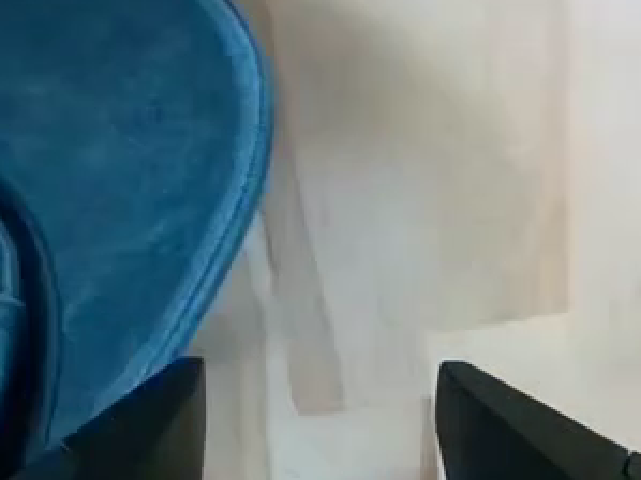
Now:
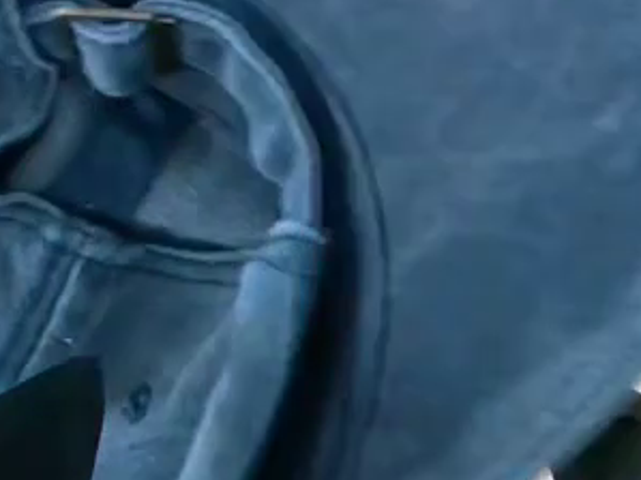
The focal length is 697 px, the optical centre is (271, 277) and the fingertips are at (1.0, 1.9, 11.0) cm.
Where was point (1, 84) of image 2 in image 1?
out of view
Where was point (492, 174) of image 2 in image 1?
[112, 259]
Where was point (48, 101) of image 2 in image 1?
out of view
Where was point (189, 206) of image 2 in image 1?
out of view
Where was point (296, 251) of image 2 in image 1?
[9, 313]
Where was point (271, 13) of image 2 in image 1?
out of view
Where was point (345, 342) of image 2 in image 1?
[41, 368]
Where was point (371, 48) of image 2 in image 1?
[47, 185]
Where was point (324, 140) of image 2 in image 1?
[20, 241]
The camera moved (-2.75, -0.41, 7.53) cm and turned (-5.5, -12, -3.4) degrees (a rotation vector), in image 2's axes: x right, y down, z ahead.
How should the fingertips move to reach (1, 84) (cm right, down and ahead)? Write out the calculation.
In image 1: out of view, so can't triangulate
Depth by eye ≈ 12.5 cm
Right of the camera = (x - centre x) · depth / focal length = (1 - 271) · 12.5 / 697 = -4.8 cm
Down from the camera = (y - centre y) · depth / focal length = (84 - 277) · 12.5 / 697 = -3.5 cm
From the fingertips = (right, down, depth) - fingertips = (-4.8, -3.5, 12.5) - (1.0, 1.9, 11.0) = (-5.8, -5.4, 1.5) cm
Would closing now pinch that exact spot? no
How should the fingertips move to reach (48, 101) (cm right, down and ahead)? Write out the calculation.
In image 1: out of view, so can't triangulate
Depth by eye ≈ 12.3 cm
Right of the camera = (x - centre x) · depth / focal length = (48 - 271) · 12.3 / 697 = -3.9 cm
Down from the camera = (y - centre y) · depth / focal length = (101 - 277) · 12.3 / 697 = -3.1 cm
From the fingertips = (right, down, depth) - fingertips = (-3.9, -3.1, 12.3) - (1.0, 1.9, 11.0) = (-4.9, -5.0, 1.3) cm
Would closing now pinch that exact spot? no
